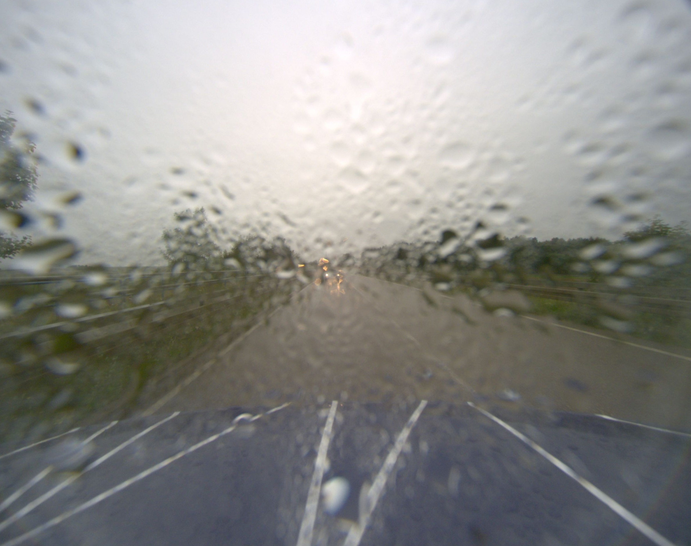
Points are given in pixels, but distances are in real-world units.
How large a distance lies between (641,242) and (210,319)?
50.1 feet

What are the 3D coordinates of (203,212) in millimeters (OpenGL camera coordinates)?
(-10175, 4253, -18243)

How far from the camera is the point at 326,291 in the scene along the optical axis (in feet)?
56.4

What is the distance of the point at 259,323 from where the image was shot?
804 cm

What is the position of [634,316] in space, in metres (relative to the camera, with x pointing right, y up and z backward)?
(5.96, -0.89, -5.73)

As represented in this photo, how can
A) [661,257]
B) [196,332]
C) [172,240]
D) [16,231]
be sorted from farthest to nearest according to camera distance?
[172,240]
[661,257]
[16,231]
[196,332]

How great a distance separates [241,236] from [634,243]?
29752mm

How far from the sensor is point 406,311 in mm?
9330

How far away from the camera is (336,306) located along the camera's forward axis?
35.9 feet

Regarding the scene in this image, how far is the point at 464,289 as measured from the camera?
11965 millimetres

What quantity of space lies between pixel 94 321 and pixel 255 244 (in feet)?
78.6

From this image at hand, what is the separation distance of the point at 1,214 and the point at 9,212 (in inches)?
8.9

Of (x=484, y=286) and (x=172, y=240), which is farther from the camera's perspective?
(x=172, y=240)

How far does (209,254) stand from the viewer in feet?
61.2

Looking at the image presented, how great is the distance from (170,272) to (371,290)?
12242mm

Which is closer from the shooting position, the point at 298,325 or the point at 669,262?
the point at 298,325

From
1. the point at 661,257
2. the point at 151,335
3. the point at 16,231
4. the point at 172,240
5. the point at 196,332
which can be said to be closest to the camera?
the point at 151,335

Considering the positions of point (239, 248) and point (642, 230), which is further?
point (239, 248)

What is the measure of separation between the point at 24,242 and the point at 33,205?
1865mm

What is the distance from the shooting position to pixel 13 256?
823 cm

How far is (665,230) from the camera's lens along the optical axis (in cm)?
1001

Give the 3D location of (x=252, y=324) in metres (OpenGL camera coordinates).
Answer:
(-2.75, -1.51, -7.59)

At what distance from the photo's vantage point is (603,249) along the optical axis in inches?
446
